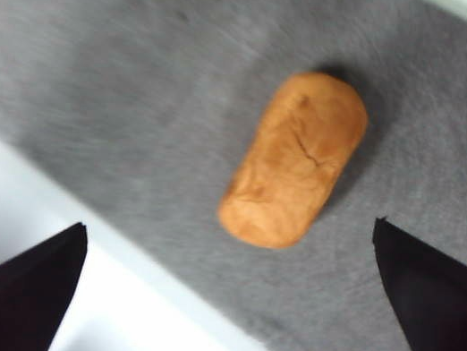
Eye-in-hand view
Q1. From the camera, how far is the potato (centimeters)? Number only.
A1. 18.1

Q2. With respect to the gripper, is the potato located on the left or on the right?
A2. right

